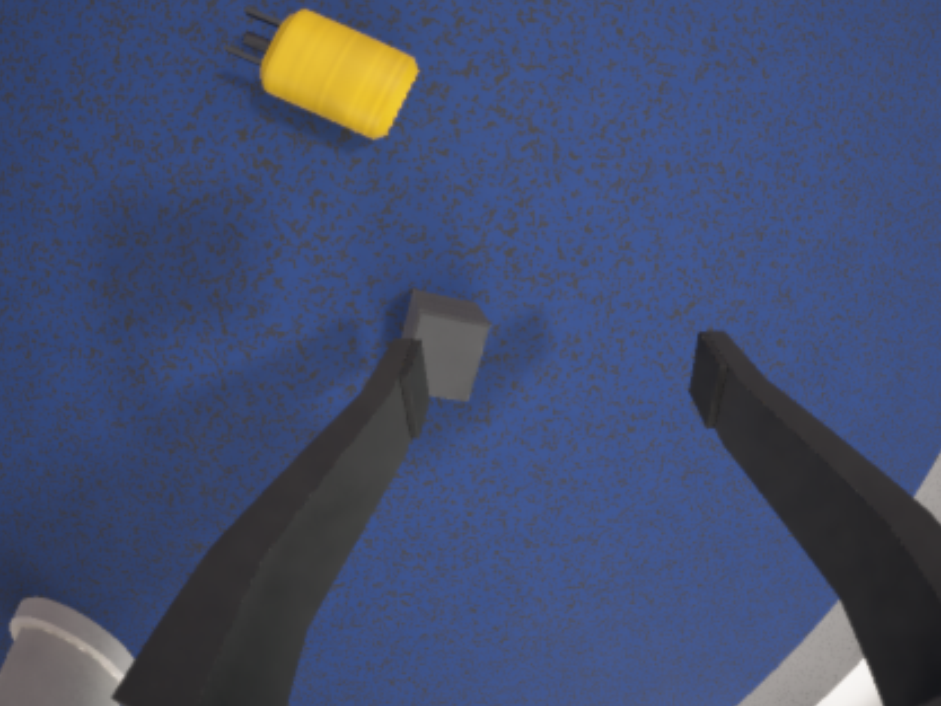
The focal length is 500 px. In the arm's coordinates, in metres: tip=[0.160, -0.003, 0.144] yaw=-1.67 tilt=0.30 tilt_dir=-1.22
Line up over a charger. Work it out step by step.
Charger: pixel (332, 71)
Spot straight below the gripper: (506, 302)
Error right in the picture ≈ -0.053 m
Error up in the picture ≈ 0.080 m
Picture right, in the arm's axes = (cos(yaw), sin(yaw)) = (cos(-1.67), sin(-1.67)) = (-0.099, -0.995)
Picture up, in the arm's axes = (-sin(yaw), cos(yaw)) = (0.995, -0.099)
Move = error right · picture right + error up · picture up = -0.053 · (-0.099, -0.995) + 0.080 · (0.995, -0.099) = (0.085, 0.045) m
Target = tip + move = (0.160, -0.003) + (0.085, 0.045) = (0.245, 0.042) m
Length of the move = √(0.085² + 0.045²) = 0.096 m
Lined up to begin with (within 0.02 m)? 0.096 ≥ 0.02, so no
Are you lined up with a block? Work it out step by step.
Block: pixel (447, 341)
Spot straight below the gripper: (506, 302)
Error right in the picture ≈ -0.025 m
Error up in the picture ≈ -0.002 m
Picture right, in the arm's axes = (cos(yaw), sin(yaw)) = (cos(-1.67), sin(-1.67)) = (-0.099, -0.995)
Picture up, in the arm's axes = (-sin(yaw), cos(yaw)) = (0.995, -0.099)
Move = error right · picture right + error up · picture up = -0.025 · (-0.099, -0.995) + (-0.002) · (0.995, -0.099) = (0.000, 0.025) m
Target = tip + move = (0.160, -0.003) + (0.000, 0.025) = (0.160, 0.022) m
Length of the move = √(0.000² + 0.025²) = 0.025 m
Lined up (within 0.02 m)? 0.025 ≥ 0.02, so no
